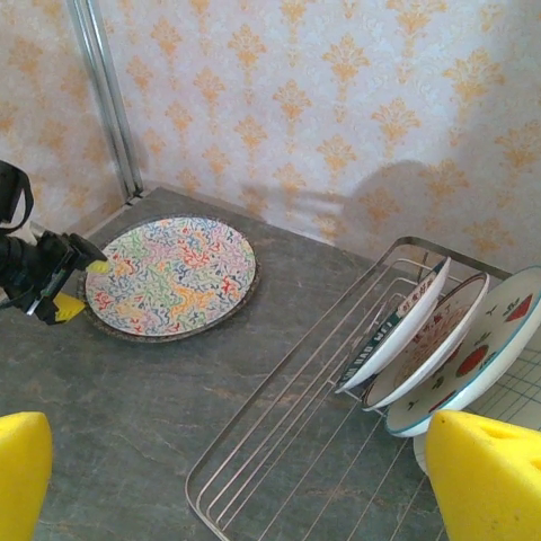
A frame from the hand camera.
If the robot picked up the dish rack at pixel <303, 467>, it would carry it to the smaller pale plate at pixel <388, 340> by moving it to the right in the frame.
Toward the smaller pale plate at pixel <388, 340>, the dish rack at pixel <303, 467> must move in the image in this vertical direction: up.
